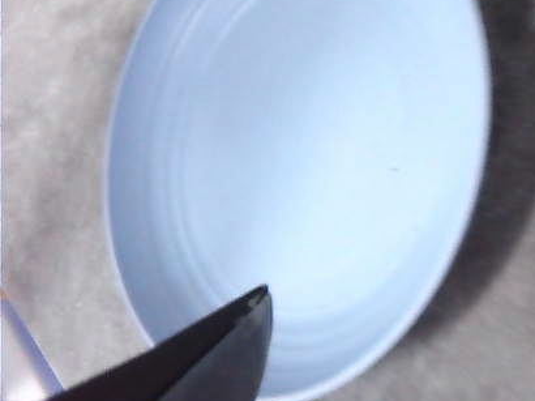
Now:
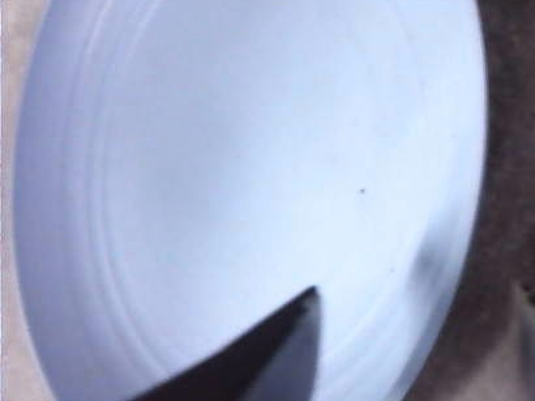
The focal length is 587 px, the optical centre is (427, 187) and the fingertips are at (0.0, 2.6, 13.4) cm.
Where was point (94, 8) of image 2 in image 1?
[183, 22]
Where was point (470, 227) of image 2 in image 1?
[473, 197]
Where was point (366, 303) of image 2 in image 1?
[392, 253]
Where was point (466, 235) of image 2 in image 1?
[470, 202]
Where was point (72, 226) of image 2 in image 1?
[154, 191]
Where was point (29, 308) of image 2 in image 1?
[119, 254]
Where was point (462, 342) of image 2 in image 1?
[465, 281]
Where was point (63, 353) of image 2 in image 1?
[145, 291]
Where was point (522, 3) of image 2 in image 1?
[516, 38]
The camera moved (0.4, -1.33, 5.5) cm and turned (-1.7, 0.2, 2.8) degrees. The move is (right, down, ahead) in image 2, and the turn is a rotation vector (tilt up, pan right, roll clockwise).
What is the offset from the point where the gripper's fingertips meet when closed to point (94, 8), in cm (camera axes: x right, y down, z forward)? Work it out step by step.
Same point in image 1: (183, 22)
Lens distortion: small
Without the rotation = (183, 22) rotated by (1.7, -0.2, -2.8) degrees = (170, 15)
Parallax in x = 170 - 94 = 76 px
Pixels from centre = 170 - 427 = -257 px
Depth = (focal length * move right - pixels from centre * move ahead) / parallax = (587 * 0.4 - (-257) * 5.5) / 76 = (234.8 - (-1413.5)) / 76 = 1648.3 / 76 = 21.7 cm
Right of the camera = (x - centre x) * depth / focal length = (94 - 427) * 21.7 / 587 = -12.3 cm
Down from the camera = (y - centre y) * depth / focal length = (8 - 187) * 21.7 / 587 = -6.6 cm
Offset = (right, down, depth) - fingertips = (-12.3, -6.6, 21.7) - (0.0, 2.6, 13.4) = (-12.3, -9.2, 8.3) cm
Would the fingertips close on that exact spot? no
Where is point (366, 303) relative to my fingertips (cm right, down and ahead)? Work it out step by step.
Same point in image 1: (392, 253)
Lens distortion: small
Without the rotation = (392, 253) rotated by (1.7, -0.2, -2.8) degrees = (393, 237)
Parallax in y = 237 - 303 = -66 px
Pixels from centre = 237 - 187 = 50 px
Depth = (focal length * move down - pixels from centre * move ahead) / parallax = (587 * (-1.33) - 50 * 5.5) / (-66) = (-780.71 - 275) / (-66) = -1055.71 / (-66) = 16.0 cm
Right of the camera = (x - centre x) * depth / focal length = (366 - 427) * 16.0 / 587 = -1.7 cm
Down from the camera = (y - centre y) * depth / focal length = (303 - 187) * 16.0 / 587 = 3.2 cm
Offset = (right, down, depth) - fingertips = (-1.7, 3.2, 16.0) - (0.0, 2.6, 13.4) = (-1.7, 0.6, 2.6) cm
Would the fingertips close on that exact spot? no
